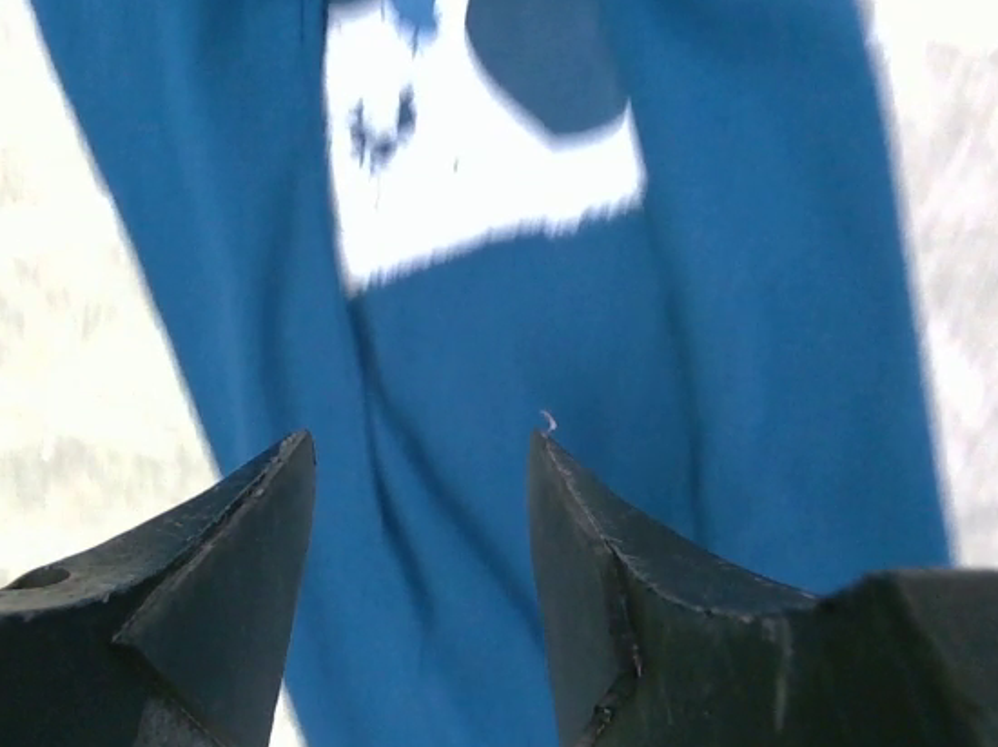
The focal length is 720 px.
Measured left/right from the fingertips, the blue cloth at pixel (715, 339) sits 9.9 cm right.
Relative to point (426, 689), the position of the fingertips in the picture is higher.
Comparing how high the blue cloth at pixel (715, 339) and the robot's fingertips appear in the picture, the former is higher.
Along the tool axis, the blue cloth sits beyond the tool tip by 8.3 cm.
